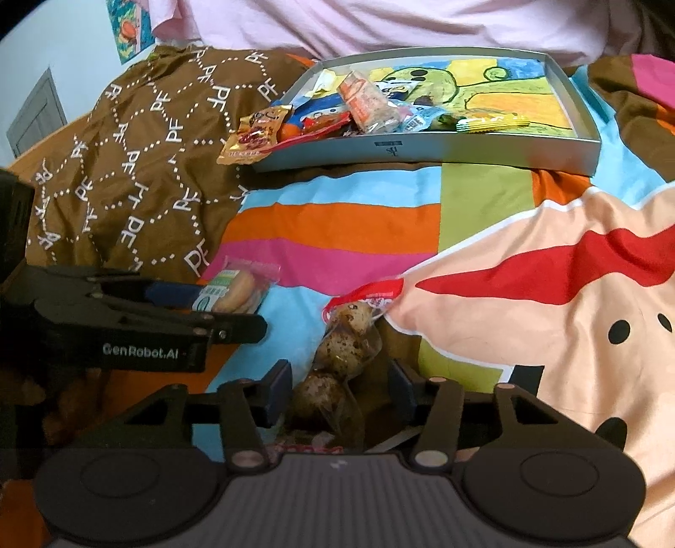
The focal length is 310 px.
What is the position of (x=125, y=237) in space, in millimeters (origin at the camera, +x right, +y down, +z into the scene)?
(-219, -58, 260)

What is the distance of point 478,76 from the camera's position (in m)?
0.31

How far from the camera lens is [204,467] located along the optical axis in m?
0.05

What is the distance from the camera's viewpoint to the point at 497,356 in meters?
0.15

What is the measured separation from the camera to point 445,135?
0.21m

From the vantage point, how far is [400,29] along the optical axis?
0.35 meters

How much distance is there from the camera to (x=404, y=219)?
0.775 ft

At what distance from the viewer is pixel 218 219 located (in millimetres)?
288

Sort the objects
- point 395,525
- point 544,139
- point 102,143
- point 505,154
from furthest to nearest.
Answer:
point 102,143, point 505,154, point 544,139, point 395,525

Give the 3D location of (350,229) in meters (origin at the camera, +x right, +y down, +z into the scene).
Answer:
(0.007, -0.051, 0.243)

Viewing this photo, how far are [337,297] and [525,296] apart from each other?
0.412 feet

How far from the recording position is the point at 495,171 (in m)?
0.22

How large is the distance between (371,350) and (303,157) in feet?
0.70

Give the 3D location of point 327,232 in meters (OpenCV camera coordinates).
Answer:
(-0.011, -0.049, 0.246)

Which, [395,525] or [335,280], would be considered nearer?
[395,525]

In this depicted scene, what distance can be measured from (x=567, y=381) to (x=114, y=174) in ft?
1.61

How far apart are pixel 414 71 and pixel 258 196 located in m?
0.29

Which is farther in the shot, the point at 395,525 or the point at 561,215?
the point at 561,215

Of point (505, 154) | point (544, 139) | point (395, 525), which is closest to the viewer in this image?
point (395, 525)

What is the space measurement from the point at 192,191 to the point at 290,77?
0.23 meters

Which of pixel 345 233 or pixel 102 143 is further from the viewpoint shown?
pixel 102 143

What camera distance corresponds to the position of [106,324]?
10.0cm

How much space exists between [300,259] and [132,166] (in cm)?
27.6
